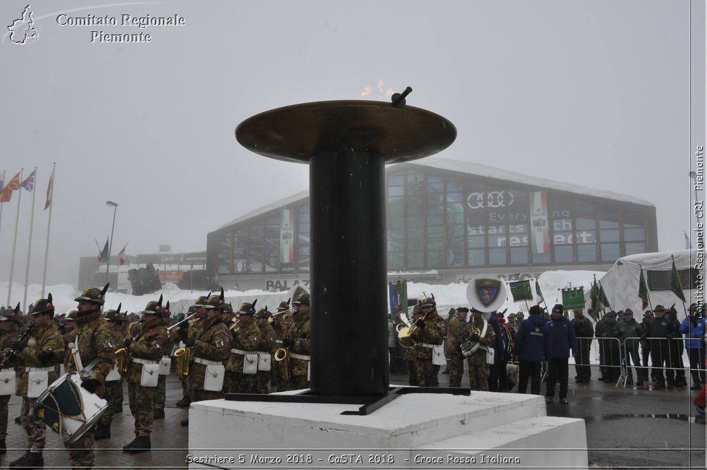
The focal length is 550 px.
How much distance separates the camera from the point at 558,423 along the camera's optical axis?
4203 millimetres

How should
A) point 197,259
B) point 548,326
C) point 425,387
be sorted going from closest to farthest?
point 425,387
point 548,326
point 197,259

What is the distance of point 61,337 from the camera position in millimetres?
7391

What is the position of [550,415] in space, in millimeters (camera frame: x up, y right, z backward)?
(-3253, 3559, -9867)

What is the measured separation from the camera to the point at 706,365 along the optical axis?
527 centimetres

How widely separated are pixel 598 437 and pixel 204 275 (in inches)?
1740

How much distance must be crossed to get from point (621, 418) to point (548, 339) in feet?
8.73

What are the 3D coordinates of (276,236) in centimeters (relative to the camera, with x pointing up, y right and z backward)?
(-11, -647, -4619)

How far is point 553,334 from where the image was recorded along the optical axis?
12.2 metres

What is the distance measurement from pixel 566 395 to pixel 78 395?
10556 millimetres

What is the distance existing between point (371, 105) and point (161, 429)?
7.19 m

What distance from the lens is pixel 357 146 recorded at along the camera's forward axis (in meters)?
4.77

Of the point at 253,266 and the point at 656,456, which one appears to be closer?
the point at 656,456

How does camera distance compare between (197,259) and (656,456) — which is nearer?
(656,456)

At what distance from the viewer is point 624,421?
30.5 ft

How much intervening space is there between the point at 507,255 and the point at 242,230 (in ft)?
72.8

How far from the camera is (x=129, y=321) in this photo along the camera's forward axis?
16906 millimetres

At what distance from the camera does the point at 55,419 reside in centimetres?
498

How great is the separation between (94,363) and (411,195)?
3723 cm

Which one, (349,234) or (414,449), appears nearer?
(414,449)

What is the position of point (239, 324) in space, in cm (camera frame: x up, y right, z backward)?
(-177, -227, -1088)

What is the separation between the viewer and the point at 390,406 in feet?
13.8

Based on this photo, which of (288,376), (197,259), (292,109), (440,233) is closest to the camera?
(292,109)
